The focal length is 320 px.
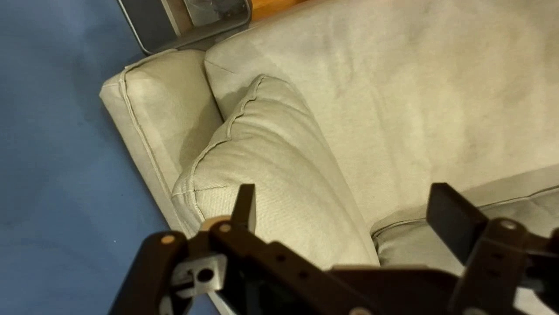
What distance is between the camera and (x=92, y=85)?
53.1 centimetres

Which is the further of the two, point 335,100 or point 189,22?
point 189,22

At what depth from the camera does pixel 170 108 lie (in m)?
0.509

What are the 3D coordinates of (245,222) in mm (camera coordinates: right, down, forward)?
(-14, 25, 126)

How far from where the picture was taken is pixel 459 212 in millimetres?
131

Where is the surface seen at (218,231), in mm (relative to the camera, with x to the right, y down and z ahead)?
(-23, 25, 113)

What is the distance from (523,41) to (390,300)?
0.714 metres

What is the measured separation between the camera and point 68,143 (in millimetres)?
464

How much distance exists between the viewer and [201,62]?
671mm

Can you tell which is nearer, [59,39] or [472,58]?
[59,39]

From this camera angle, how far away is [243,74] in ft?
2.089

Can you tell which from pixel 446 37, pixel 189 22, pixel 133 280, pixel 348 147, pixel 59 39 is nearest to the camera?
pixel 133 280

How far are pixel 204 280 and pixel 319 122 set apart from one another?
580 mm

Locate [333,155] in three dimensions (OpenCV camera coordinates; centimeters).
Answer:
(10.6, -0.7, 65.4)

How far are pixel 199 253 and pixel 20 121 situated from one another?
43.4 cm

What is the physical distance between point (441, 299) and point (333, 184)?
47.4 cm

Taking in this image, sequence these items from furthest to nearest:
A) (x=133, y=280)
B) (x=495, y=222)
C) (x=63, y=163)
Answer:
1. (x=63, y=163)
2. (x=495, y=222)
3. (x=133, y=280)

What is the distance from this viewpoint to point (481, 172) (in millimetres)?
725

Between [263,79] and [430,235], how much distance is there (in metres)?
0.513

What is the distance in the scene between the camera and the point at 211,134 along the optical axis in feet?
2.047

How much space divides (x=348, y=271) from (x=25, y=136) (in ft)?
1.559

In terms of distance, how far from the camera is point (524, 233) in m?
0.111

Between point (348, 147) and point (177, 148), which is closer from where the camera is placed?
point (177, 148)
